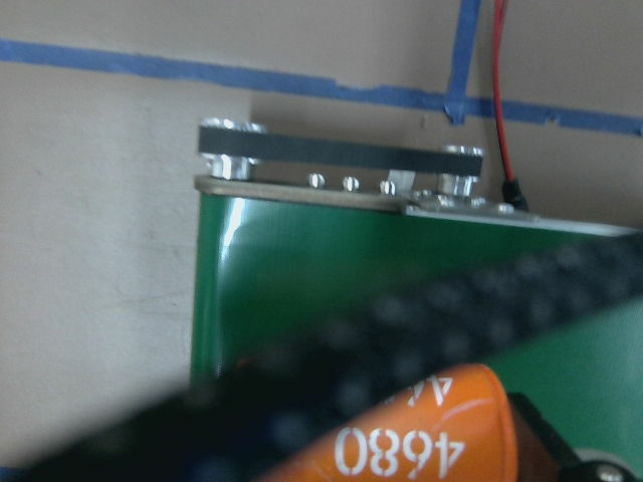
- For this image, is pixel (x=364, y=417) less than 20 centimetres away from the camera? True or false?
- True
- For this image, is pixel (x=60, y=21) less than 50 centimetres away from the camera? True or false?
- True
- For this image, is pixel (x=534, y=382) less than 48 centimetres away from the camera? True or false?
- True
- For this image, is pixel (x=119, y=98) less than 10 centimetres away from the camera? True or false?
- False
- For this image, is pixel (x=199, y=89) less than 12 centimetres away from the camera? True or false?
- False
